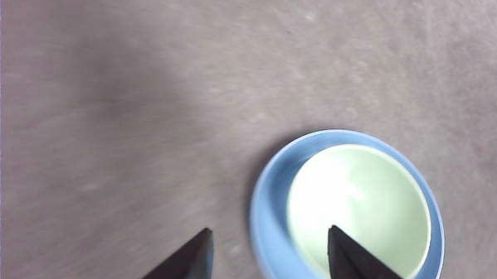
fingertip approach distance the plate at pixel (266, 214) (cm): 21.7
the bowl at pixel (365, 205) along-axis offset from fingertips (cm): 25.1
TCP lateral offset to the bowl at pixel (365, 205) (cm): right 9.9
